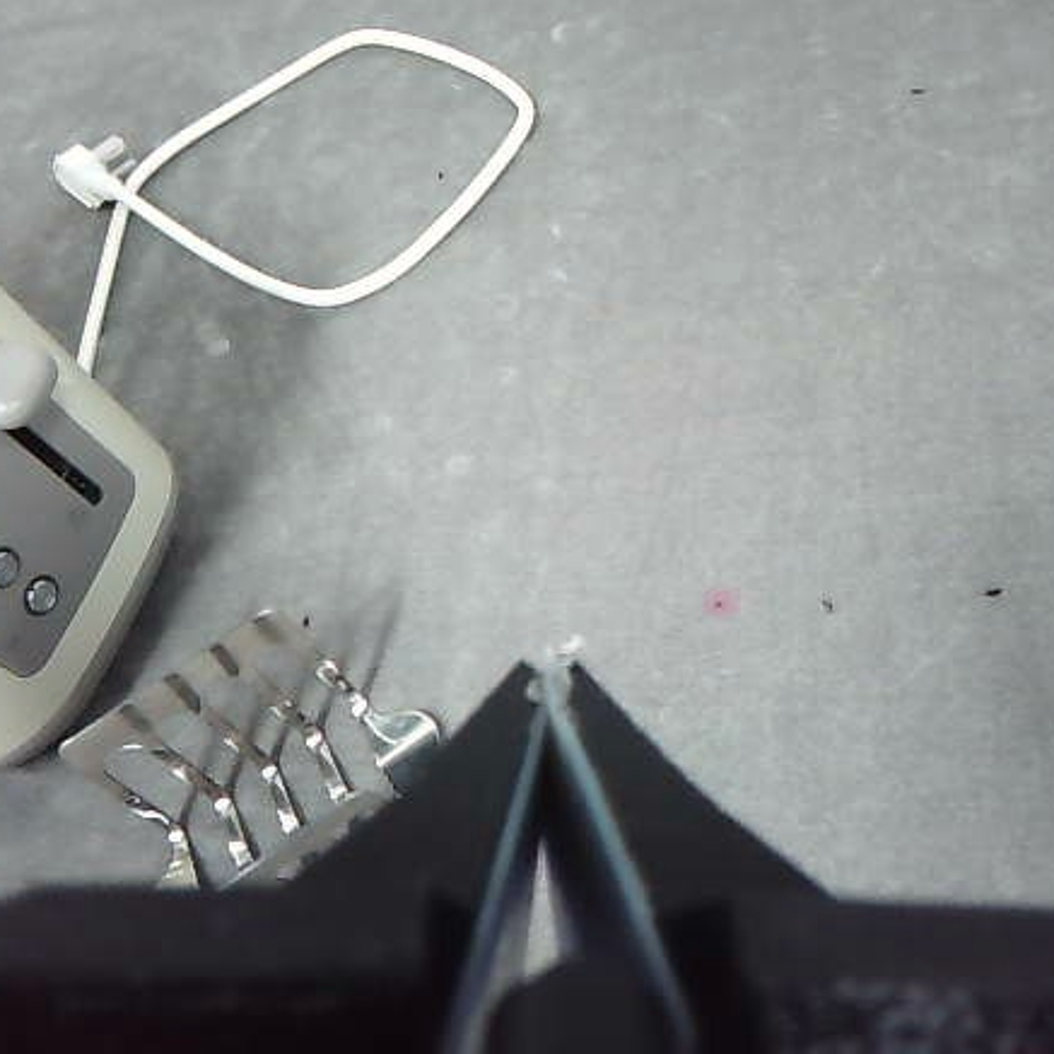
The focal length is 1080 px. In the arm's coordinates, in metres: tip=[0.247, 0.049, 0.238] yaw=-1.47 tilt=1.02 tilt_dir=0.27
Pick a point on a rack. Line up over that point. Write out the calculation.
Rack: at (247, 741)
Where the gripper would land: (760, 1016)
Gap right in the picture: about -0.168 m
Gap up in the picture: about 0.088 m
Picture right, in the arm's axes = (cos(yaw), sin(yaw)) = (cos(-1.47), sin(-1.47)) = (0.101, -0.995)
Picture up, in the arm's axes = (-sin(yaw), cos(yaw)) = (0.995, 0.101)
Move = gap right * picture right + gap up * picture up = -0.168 * (0.101, -0.995) + 0.088 * (0.995, 0.101) = (0.071, 0.176) m
Target = tip + move = (0.247, 0.049) + (0.071, 0.176) = (0.318, 0.225) m
Length of the move = sqrt(0.071^2 + 0.176^2) = 0.190 m
Already lined up (within 0.02 m)? 0.190 >= 0.02, so no
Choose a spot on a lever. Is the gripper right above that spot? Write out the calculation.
Lever: at (1, 384)
Where the gripper would land: (760, 1016)
Gap right in the picture: about -0.195 m
Gap up in the picture: about 0.152 m
Picture right, in the arm's axes = (cos(yaw), sin(yaw)) = (cos(-1.47), sin(-1.47)) = (0.101, -0.995)
Picture up, in the arm's axes = (-sin(yaw), cos(yaw)) = (0.995, 0.101)
Move = gap right * picture right + gap up * picture up = -0.195 * (0.101, -0.995) + 0.152 * (0.995, 0.101) = (0.132, 0.209) m
Target = tip + move = (0.247, 0.049) + (0.132, 0.209) = (0.379, 0.258) m
Length of the move = sqrt(0.132^2 + 0.209^2) = 0.247 m
Lined up (within 0.02 m)? 0.247 >= 0.02, so no
